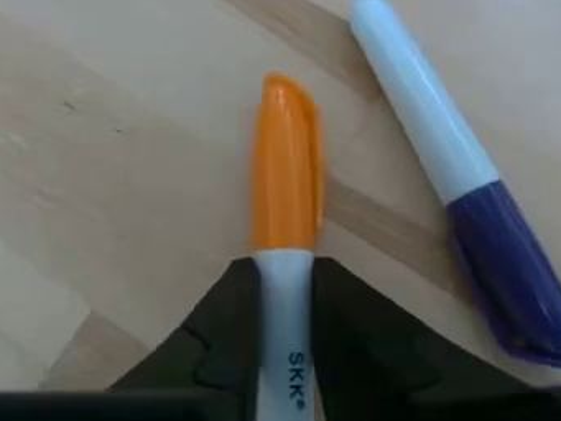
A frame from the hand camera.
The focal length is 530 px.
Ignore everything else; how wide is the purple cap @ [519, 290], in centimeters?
1.4 centimeters
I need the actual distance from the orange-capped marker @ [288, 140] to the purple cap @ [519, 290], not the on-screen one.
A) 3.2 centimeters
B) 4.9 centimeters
B
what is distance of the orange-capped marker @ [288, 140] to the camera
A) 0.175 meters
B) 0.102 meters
B
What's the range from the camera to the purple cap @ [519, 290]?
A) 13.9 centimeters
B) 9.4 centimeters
B
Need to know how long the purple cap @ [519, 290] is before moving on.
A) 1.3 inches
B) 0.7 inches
A
